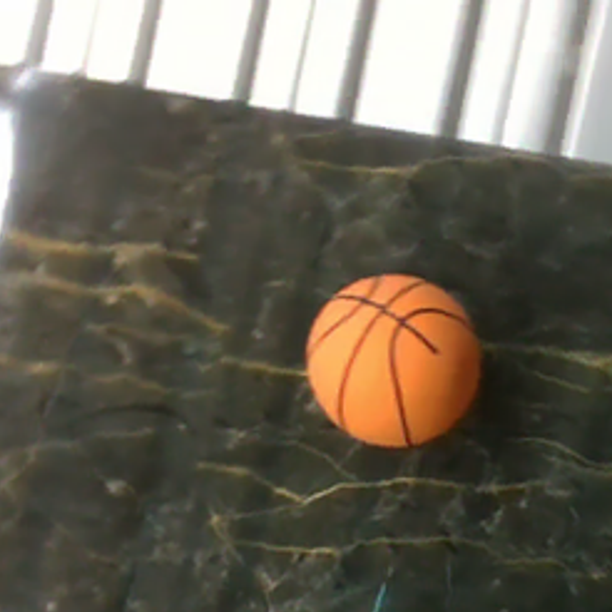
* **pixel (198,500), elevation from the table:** 0 mm
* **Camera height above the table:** 426 mm
